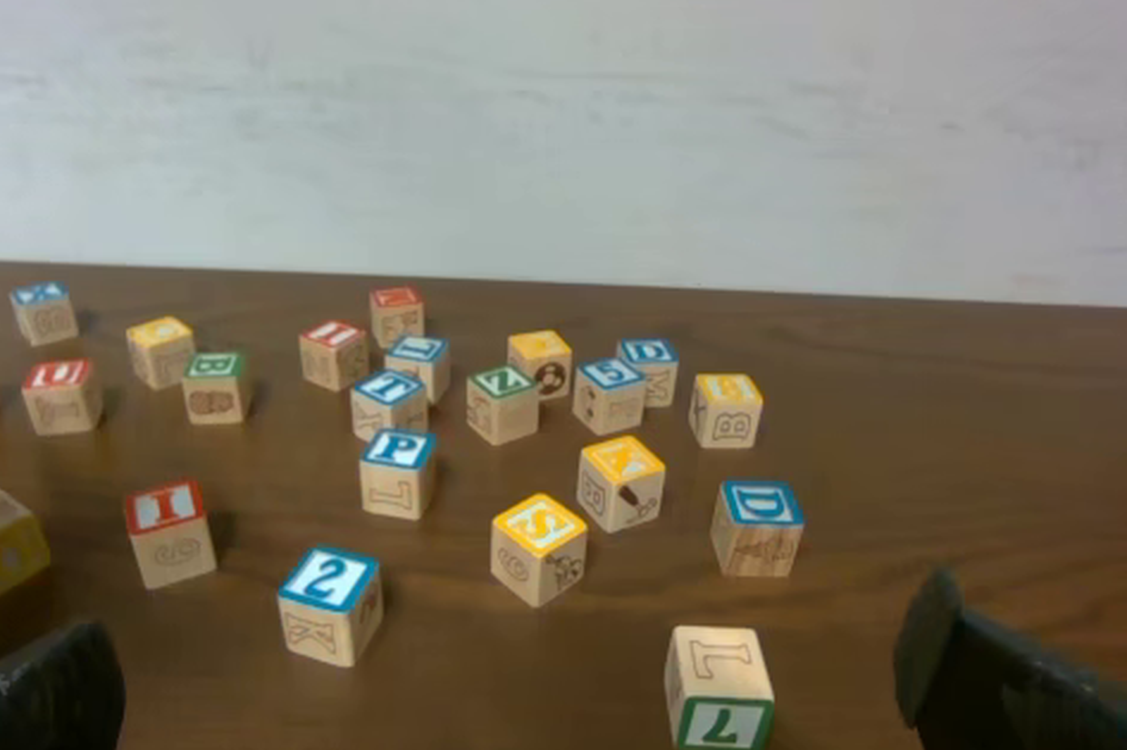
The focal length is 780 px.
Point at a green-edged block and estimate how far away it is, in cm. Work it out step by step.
Pixel: (727, 725)
Edges: (680, 726), (770, 726)
Span in pixels = 770 − 680 = 90 px
True span ≈ 3.0 cm
Depth = focal length × true span / span in pixels = 780 × 3.0 / 90 = 26.0 cm
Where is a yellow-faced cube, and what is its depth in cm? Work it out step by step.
Pixel: (537, 532)
Edges: (503, 514), (572, 583)
Span in pixels = √((572 − 503)² + (583 − 514)²) = 98 px
True span ≈ 4.1 cm
Depth = focal length × true span / span in pixels = 780 × 4.1 / 98 = 32.6 cm
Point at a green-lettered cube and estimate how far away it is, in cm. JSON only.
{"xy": [715, 667], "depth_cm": 25.6}
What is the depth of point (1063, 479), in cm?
39.8
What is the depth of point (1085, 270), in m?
0.571
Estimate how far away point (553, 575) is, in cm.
31.4
